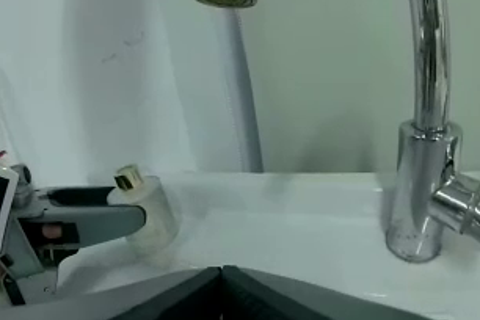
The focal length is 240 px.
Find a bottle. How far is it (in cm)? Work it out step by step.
Pixel: (141, 192)
Opposite edges: (121, 167), (164, 248)
Apparent size = sqrt((164 - 121)**2 + (248 - 167)**2) = 92 px
Real size ~ 10.6 cm
Distance from the camera = focal length * real size / apparent size = 240 * 10.6 / 92 = 27.7 cm
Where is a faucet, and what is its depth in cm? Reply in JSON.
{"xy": [436, 196], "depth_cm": 12.7}
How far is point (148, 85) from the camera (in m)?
0.31
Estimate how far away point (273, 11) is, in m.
0.33
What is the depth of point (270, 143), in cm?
40.7
